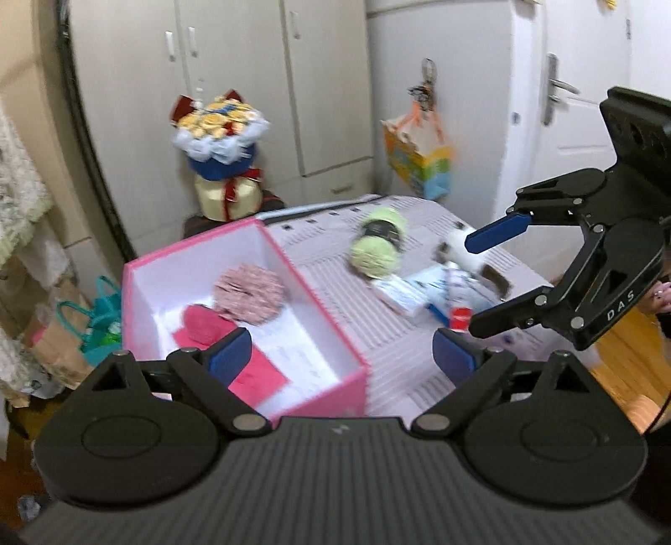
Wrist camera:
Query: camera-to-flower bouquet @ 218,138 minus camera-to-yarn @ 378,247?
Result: Approximately 26.5 centimeters.
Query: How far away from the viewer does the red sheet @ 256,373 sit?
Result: About 34.9 centimeters from the camera.
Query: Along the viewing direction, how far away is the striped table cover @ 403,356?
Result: I'd estimate 37.1 centimeters.
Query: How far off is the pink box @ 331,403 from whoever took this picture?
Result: It's roughly 23.7 centimeters from the lens.
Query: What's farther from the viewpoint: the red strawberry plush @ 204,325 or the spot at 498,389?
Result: The red strawberry plush @ 204,325 is further away.
